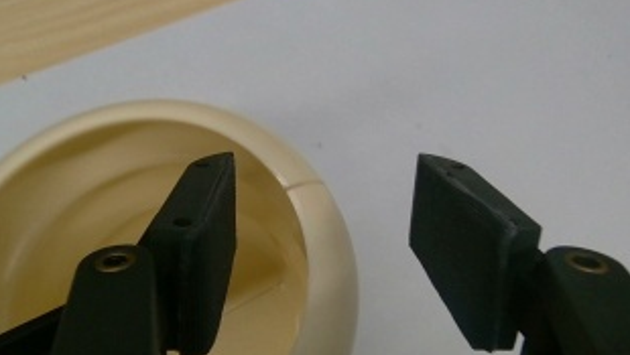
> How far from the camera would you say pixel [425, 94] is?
Approximately 242 millimeters.
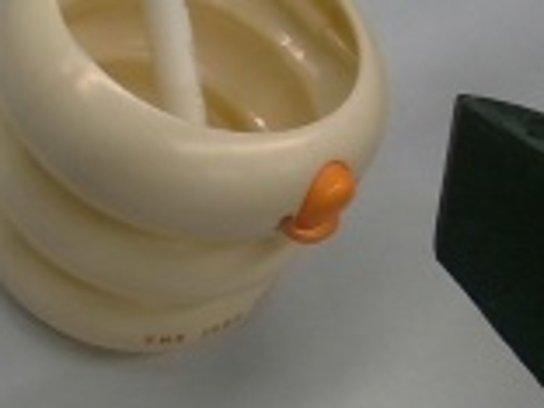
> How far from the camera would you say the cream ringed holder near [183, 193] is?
Approximately 161 millimeters.
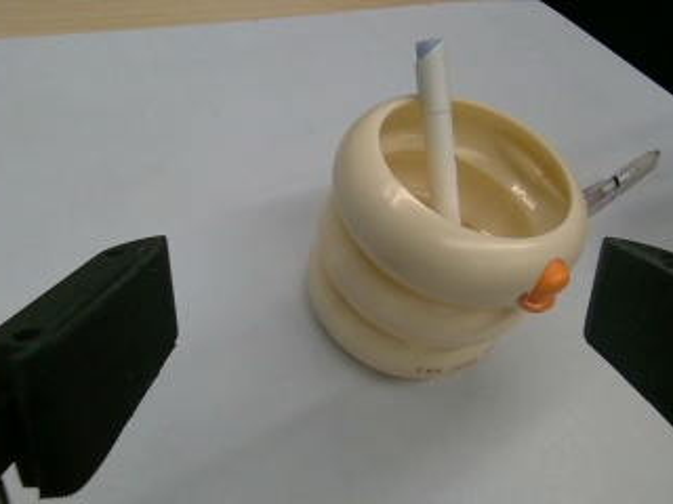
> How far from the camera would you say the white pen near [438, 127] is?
Approximately 185 millimeters.
